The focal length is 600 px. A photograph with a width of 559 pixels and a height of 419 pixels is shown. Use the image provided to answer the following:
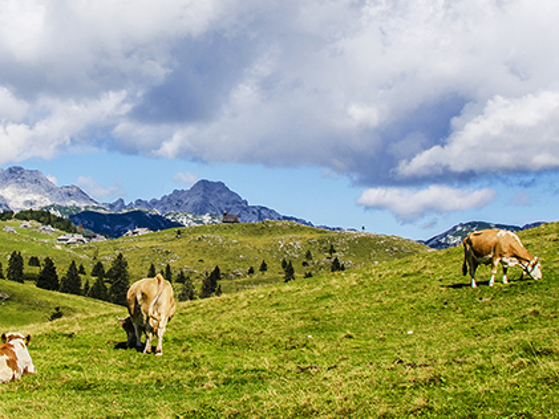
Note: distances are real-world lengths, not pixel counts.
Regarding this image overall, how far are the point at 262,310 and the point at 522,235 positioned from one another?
24.2 metres

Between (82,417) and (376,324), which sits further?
(376,324)

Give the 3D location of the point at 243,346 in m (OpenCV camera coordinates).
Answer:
(-1.57, 5.17, 23.24)

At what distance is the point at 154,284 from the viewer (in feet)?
72.7

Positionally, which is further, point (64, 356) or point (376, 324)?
point (376, 324)

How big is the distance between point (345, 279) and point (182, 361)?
845 inches

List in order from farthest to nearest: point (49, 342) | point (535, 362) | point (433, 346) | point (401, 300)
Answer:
1. point (401, 300)
2. point (49, 342)
3. point (433, 346)
4. point (535, 362)

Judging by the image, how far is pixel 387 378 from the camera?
1469 cm

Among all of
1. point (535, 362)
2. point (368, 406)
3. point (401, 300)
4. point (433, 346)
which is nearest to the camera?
point (368, 406)

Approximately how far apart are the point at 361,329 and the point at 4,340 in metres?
13.9

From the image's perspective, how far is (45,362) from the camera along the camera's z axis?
2028 centimetres

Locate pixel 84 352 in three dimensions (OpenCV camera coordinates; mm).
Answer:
(-7561, 5505, 22326)

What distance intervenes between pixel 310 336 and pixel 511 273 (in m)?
14.3

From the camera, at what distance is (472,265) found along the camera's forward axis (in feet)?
104

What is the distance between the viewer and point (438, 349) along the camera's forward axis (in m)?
19.2

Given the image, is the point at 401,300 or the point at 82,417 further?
the point at 401,300

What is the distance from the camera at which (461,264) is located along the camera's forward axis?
38.3 m

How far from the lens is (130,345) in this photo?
916 inches

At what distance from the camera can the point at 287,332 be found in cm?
2576

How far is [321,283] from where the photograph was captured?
39.7 meters

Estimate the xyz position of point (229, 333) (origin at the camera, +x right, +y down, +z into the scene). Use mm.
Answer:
(-2320, 5154, 25442)

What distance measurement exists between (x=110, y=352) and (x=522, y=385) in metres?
14.3

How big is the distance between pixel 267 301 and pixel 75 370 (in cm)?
1751
